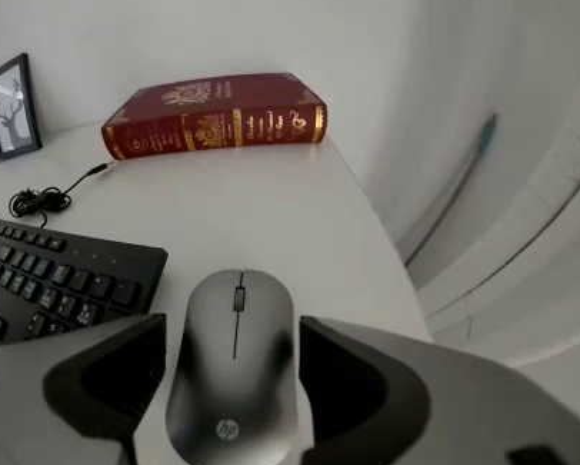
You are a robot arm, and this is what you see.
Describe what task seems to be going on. The gripper seems to be reaching for a computer mouse on the desk, either to pick it up or having just set it down.
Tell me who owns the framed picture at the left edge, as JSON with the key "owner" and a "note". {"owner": null, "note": "The photo can't show who owns the framed picture."}
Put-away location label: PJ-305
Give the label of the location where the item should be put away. The item should be put away at the location labelled PJ-305.
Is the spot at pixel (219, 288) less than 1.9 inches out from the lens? no
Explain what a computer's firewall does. A firewall monitors network traffic and blocks connections that its rules don't allow.
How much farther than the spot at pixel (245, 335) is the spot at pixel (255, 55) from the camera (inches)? 7.6 inches
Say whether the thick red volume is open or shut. It is shut and lying flat.
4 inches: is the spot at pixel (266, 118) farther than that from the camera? yes
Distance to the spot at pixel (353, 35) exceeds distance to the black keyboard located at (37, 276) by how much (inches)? 8.0 inches
